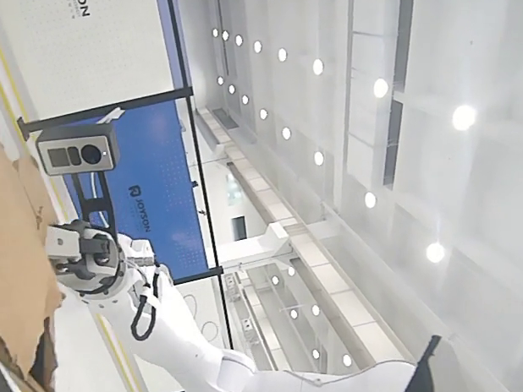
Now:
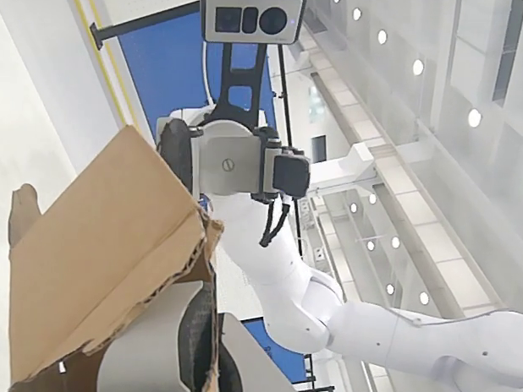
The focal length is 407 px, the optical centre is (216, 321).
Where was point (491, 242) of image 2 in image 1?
[398, 304]
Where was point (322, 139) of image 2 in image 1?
[241, 220]
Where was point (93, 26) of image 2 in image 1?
[20, 120]
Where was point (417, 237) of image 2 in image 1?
[334, 305]
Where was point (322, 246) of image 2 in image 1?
[249, 316]
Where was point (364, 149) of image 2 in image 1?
[279, 227]
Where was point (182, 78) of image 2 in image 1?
hidden
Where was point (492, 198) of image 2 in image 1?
[393, 267]
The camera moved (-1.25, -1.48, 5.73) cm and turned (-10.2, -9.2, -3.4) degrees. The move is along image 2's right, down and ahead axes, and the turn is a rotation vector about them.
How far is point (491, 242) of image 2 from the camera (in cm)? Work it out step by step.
Match in image 1: (398, 304)
Lens distortion: too large to triangulate
Depth ≈ 500.0 cm
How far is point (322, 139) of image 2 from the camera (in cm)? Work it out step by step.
Match in image 1: (241, 220)
Lens distortion: small
With the camera's turn undone = (241, 220) rotated by (10.2, 9.2, 3.4) degrees = (321, 139)
Parallax in x = 321 - 322 = -1 px, too small to triangulate
Depth ≈ 675.4 cm
